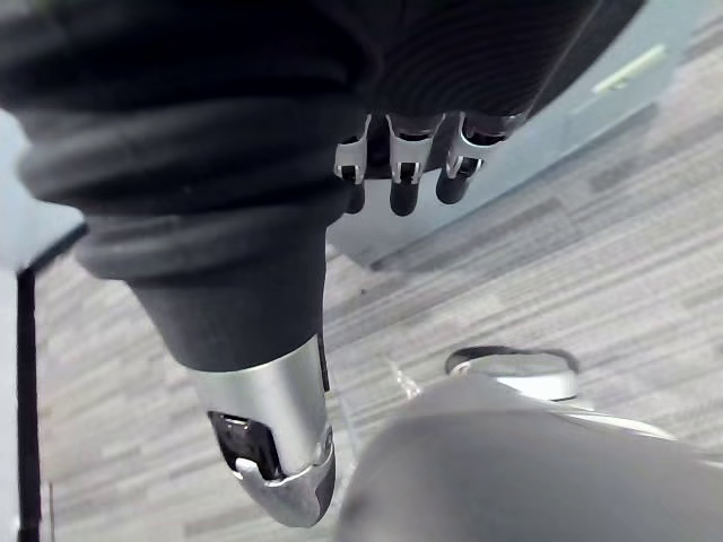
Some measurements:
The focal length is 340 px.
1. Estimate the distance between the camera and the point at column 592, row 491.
0.126 m
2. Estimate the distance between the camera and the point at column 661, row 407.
0.443 m
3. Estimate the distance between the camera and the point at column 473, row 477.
0.135 m
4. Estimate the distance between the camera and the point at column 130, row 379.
0.827 m
